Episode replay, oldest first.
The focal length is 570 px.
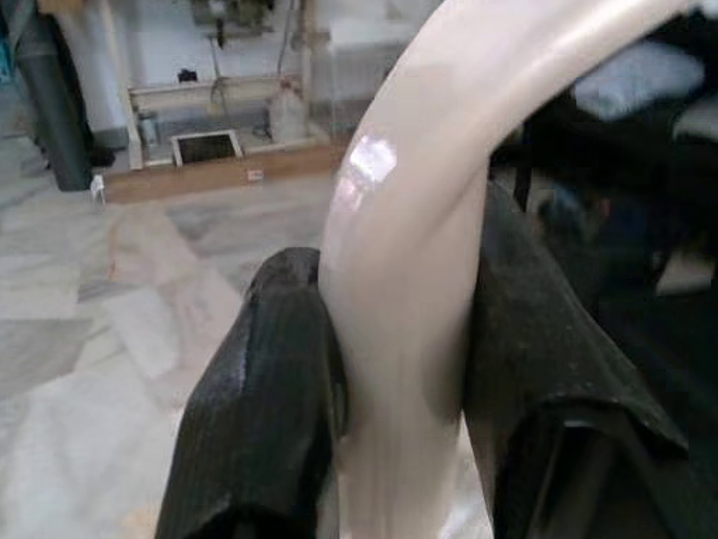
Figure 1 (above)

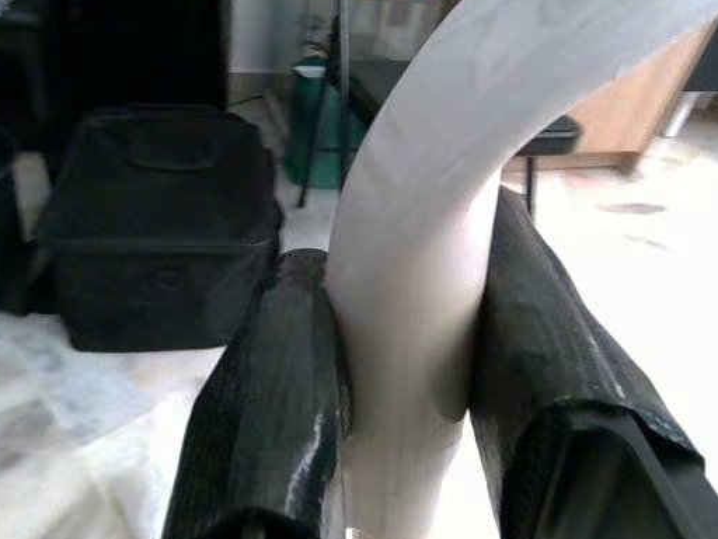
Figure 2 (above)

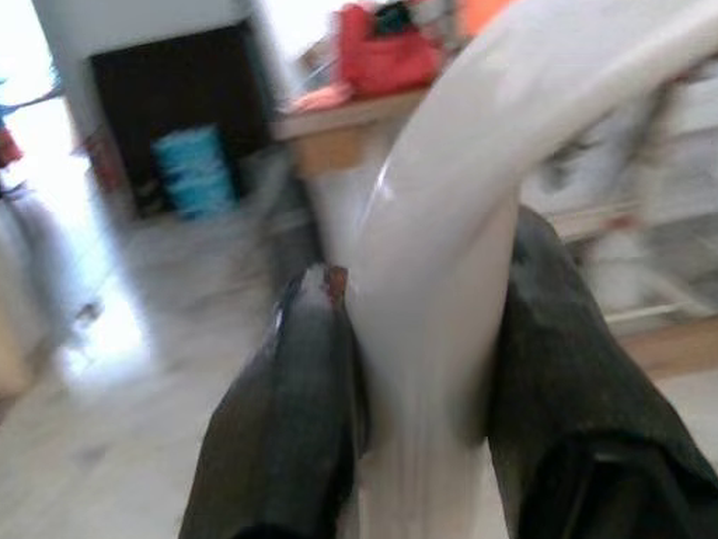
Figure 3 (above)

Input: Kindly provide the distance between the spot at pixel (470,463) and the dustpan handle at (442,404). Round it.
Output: Roughly 2 centimeters.
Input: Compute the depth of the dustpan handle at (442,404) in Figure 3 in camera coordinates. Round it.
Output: Roughly 8 centimeters.
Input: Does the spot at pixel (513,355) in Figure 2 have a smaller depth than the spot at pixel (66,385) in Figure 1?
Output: Yes.
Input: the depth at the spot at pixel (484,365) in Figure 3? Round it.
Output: Roughly 7 centimeters.
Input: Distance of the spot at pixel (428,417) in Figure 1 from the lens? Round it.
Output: Roughly 8 centimeters.
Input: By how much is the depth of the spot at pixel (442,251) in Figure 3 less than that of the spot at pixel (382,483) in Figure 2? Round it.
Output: 3 centimeters.
